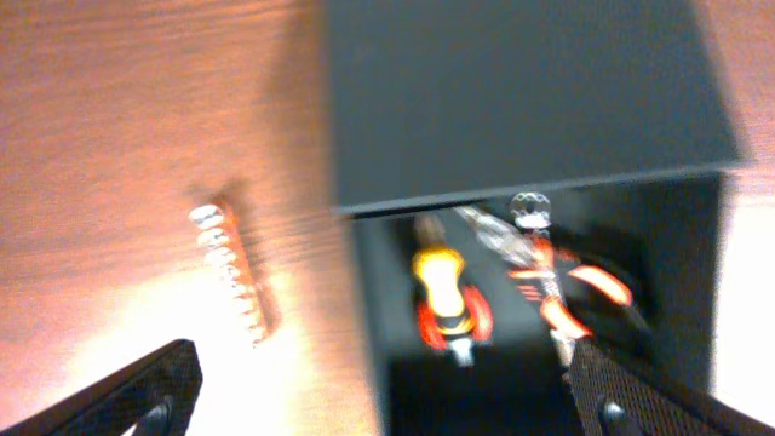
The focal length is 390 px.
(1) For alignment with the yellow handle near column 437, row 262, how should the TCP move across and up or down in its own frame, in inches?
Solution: 1.2 inches right, 2.4 inches down.
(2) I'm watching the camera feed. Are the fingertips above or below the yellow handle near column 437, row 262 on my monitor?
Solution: Below.
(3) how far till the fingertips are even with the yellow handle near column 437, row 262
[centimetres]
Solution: ~13.8 centimetres.
